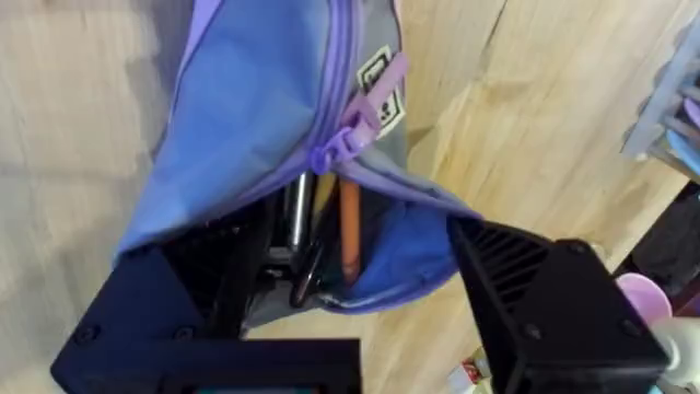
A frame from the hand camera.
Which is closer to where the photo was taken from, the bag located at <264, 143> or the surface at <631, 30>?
the bag located at <264, 143>

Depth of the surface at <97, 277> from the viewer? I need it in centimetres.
24.0 centimetres

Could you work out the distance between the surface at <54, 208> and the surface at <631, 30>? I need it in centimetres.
35.8 centimetres

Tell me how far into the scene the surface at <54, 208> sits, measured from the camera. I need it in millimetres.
206 millimetres

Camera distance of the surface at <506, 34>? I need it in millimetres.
231 millimetres

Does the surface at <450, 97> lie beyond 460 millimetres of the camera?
no

